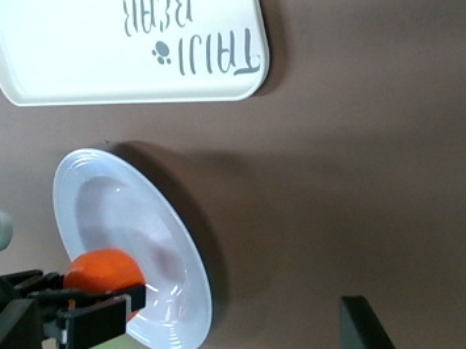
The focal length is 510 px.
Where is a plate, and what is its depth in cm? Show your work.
Position in the image: (106, 204)
Opposite edges: (64, 159), (204, 339)
Size in pixels = √((204 − 64)² + (339 − 159)²) = 228 px
Real size ≈ 21.3 cm
Distance from the camera = focal length × real size / size in pixels = 510 × 21.3 / 228 = 47.6 cm
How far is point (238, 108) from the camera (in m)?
0.373
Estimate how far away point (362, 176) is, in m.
0.324
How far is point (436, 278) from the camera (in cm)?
31.5
